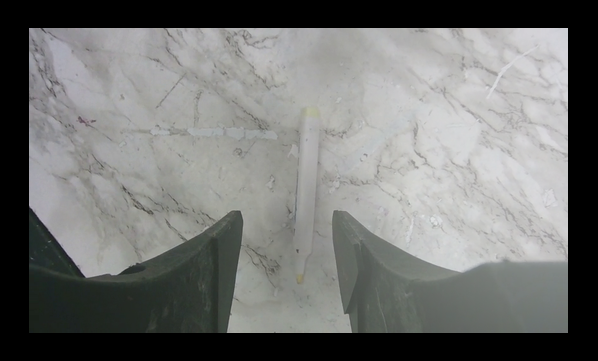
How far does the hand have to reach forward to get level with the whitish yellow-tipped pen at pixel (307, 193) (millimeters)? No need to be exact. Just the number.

28

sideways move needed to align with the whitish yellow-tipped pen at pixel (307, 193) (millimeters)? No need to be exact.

right 11

